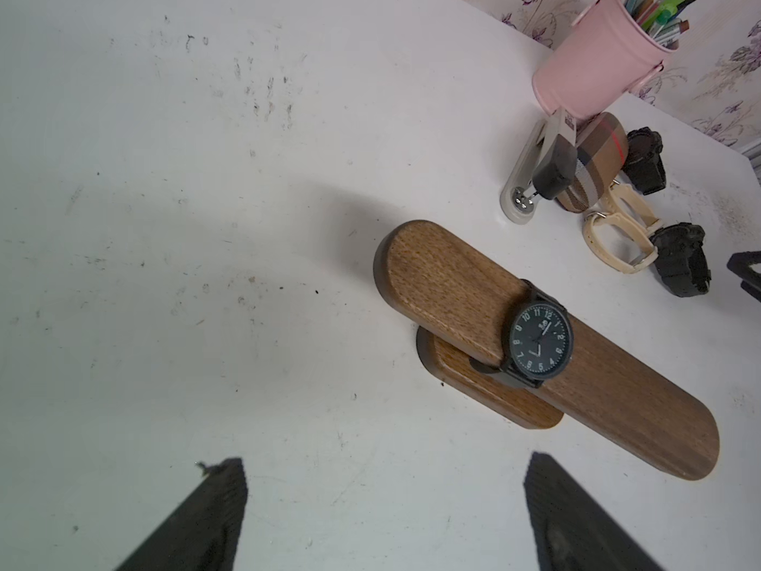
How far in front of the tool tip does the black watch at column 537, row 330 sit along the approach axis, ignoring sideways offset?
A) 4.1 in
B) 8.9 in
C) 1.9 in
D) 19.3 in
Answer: A
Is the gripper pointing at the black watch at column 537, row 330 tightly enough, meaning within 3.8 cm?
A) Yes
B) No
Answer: B
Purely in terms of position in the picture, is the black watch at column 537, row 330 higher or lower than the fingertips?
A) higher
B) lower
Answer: A
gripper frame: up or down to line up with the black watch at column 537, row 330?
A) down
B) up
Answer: A
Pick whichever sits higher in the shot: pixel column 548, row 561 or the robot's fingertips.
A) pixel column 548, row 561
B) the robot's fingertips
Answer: B
